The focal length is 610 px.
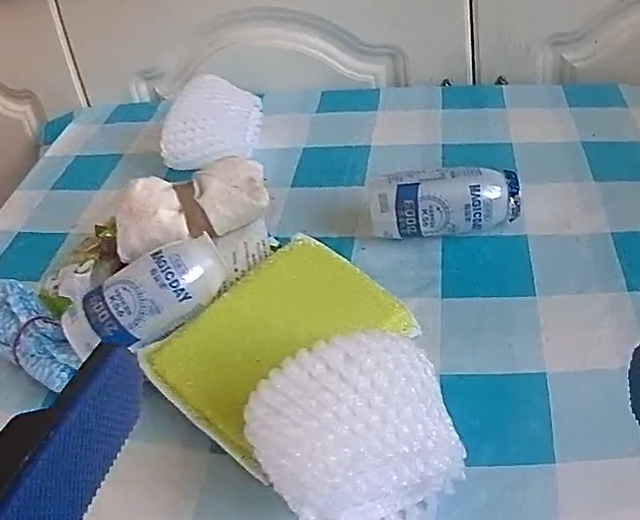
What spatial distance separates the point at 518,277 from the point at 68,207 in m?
0.359

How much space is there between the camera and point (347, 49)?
0.546m

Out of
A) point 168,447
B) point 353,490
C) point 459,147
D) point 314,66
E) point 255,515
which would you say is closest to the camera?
point 353,490

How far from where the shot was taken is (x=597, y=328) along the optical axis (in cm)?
31.7

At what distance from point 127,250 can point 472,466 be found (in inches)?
8.88

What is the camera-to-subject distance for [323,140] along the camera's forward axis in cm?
50.1

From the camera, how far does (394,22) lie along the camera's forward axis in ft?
1.708

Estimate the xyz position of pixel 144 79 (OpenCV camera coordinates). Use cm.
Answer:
(-18.6, -18.2, 59.5)

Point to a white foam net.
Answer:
[353,436]

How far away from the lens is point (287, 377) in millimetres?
241

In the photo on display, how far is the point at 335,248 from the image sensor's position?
40.2 centimetres

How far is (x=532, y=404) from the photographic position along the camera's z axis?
29.1 cm

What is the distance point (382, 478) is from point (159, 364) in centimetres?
13.5

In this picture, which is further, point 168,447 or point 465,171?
point 465,171

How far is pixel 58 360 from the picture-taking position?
31.2cm

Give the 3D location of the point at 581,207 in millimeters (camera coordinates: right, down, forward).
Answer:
(180, -33, 393)

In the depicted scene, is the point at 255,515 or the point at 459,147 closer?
the point at 255,515

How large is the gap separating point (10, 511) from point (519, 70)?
0.559 meters
